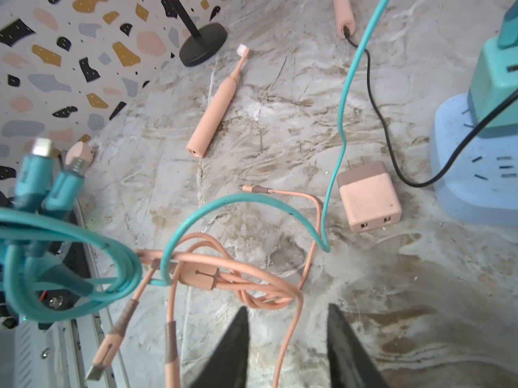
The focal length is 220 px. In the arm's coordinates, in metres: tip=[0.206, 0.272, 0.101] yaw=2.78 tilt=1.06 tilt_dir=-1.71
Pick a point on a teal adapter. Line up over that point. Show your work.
Teal adapter: pixel (507, 80)
Going straight down, the gripper lands at: (331, 326)
Offset right in the picture: about 0.124 m
Offset up in the picture: about 0.107 m
Picture right, in the arm's axes = (cos(yaw), sin(yaw)) = (cos(2.78), sin(2.78)) = (-0.935, 0.354)
Picture up, in the arm's axes = (-sin(yaw), cos(yaw)) = (-0.354, -0.935)
Move = offset right * picture right + offset up * picture up = 0.124 * (-0.935, 0.354) + 0.107 * (-0.354, -0.935) = (-0.154, -0.056) m
Goal = tip + move = (0.206, 0.272) + (-0.154, -0.056) = (0.052, 0.216) m
Distance to move = sqrt((-0.154)^2 + (-0.056)^2) = 0.164 m
Already lined up (within 0.02 m)? 0.164 >= 0.02, so no
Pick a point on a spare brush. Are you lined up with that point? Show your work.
Spare brush: pixel (211, 110)
Going straight down, the gripper lands at: (331, 326)
Offset right in the picture: about -0.144 m
Offset up in the picture: about 0.253 m
Picture right, in the arm's axes = (cos(yaw), sin(yaw)) = (cos(2.78), sin(2.78)) = (-0.935, 0.354)
Picture up, in the arm's axes = (-sin(yaw), cos(yaw)) = (-0.354, -0.935)
Move = offset right * picture right + offset up * picture up = -0.144 * (-0.935, 0.354) + 0.253 * (-0.354, -0.935) = (0.045, -0.288) m
Goal = tip + move = (0.206, 0.272) + (0.045, -0.288) = (0.251, -0.016) m
Distance to move = sqrt(0.045^2 + (-0.288)^2) = 0.291 m
Lined up (within 0.02 m)? 0.291 >= 0.02, so no
